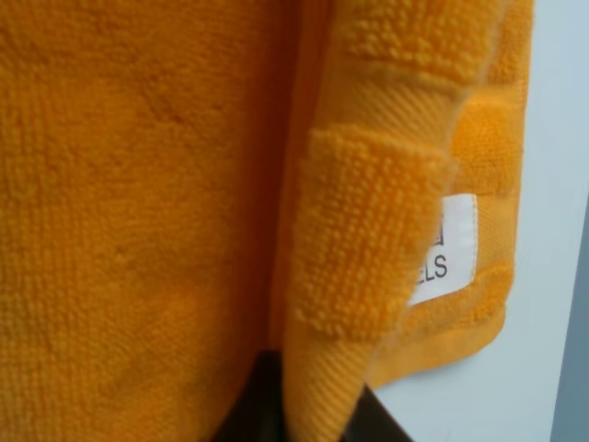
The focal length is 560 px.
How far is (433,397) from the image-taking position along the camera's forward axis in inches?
7.79

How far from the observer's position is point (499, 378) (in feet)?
0.712

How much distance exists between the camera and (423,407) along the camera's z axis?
19.6 cm

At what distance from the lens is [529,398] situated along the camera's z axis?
23.4 centimetres

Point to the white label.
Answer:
(446, 250)

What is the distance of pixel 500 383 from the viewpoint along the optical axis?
0.717 feet

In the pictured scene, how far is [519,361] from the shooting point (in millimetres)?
222
